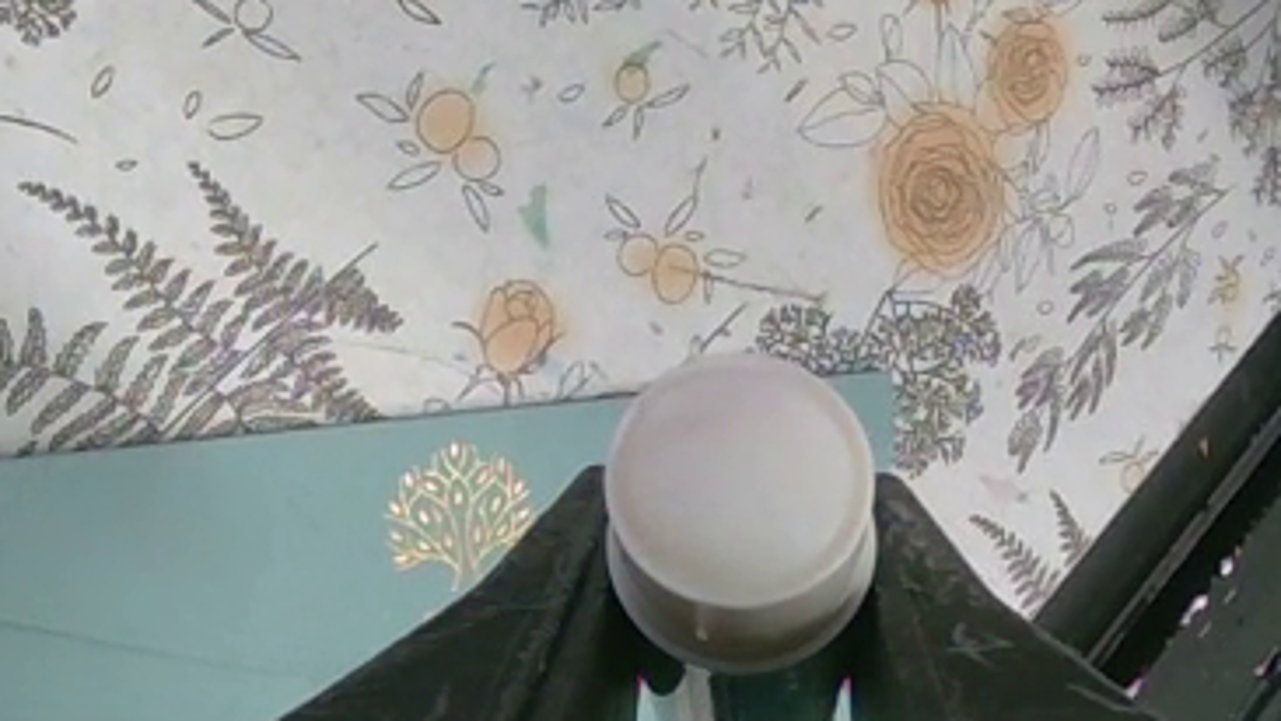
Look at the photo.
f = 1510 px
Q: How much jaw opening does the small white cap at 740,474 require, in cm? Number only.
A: 2
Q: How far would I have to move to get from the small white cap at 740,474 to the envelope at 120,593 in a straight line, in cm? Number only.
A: 20
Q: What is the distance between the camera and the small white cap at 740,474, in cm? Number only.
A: 11
